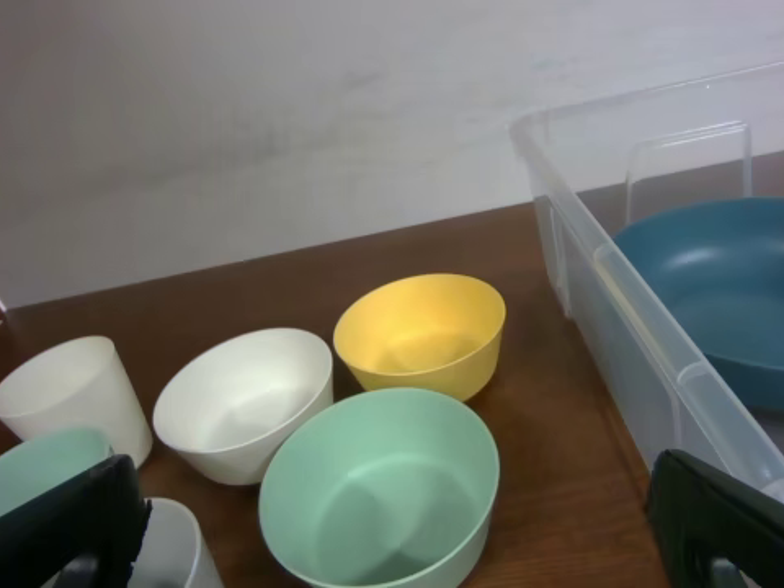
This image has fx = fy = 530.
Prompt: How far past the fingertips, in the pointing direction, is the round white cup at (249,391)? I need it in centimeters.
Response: 25.0 centimeters

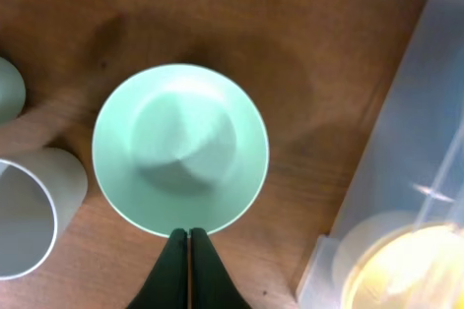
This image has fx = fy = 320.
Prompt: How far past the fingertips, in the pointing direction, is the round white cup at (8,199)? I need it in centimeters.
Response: 13.0 centimeters

